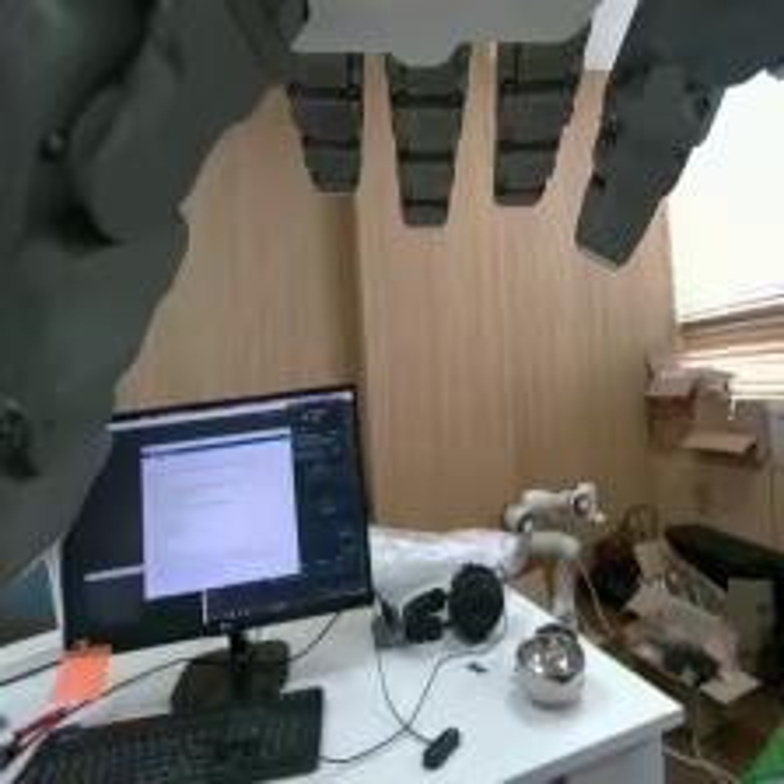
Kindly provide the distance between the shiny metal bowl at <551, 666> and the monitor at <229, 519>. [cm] ~58.7 cm.
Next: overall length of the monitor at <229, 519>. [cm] ~52.7 cm.
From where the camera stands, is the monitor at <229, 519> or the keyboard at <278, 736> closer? The keyboard.
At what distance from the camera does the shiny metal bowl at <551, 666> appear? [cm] ~74.9 cm.
